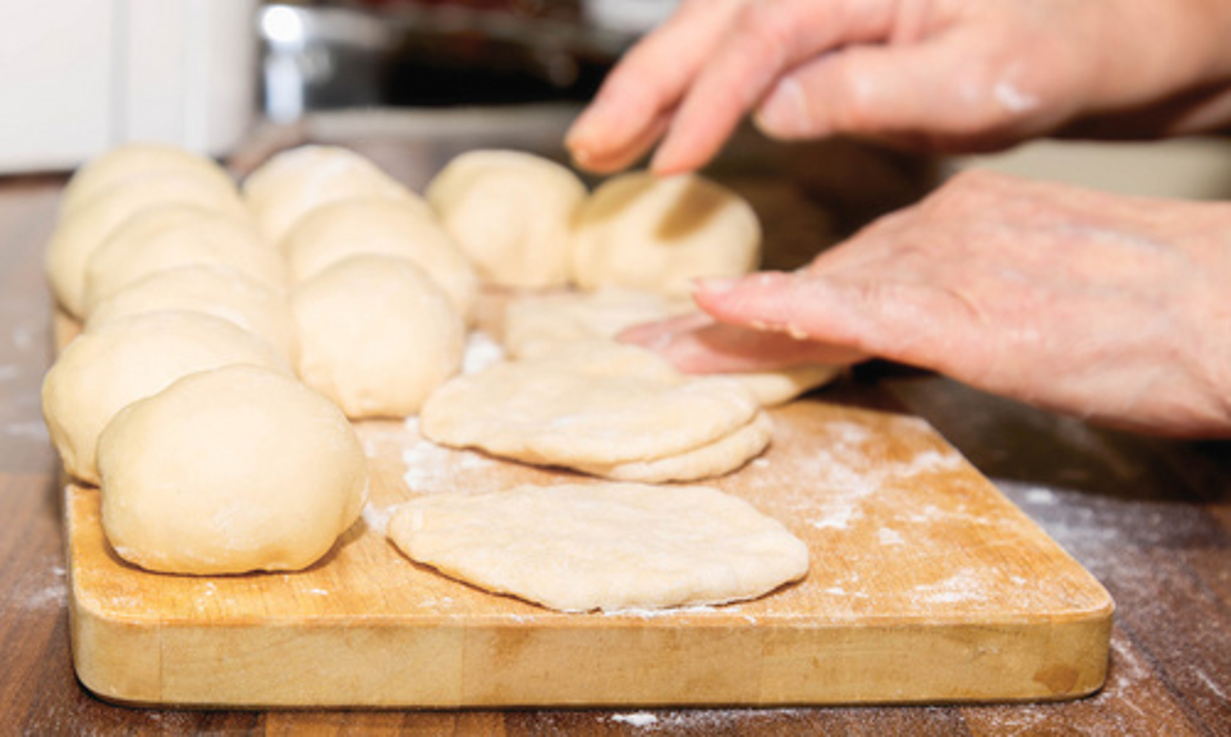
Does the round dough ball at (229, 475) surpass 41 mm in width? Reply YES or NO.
YES
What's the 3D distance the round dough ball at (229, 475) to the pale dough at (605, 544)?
My estimate is 10.0 cm.
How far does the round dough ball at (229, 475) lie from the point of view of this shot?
I'd estimate 51.4 cm.
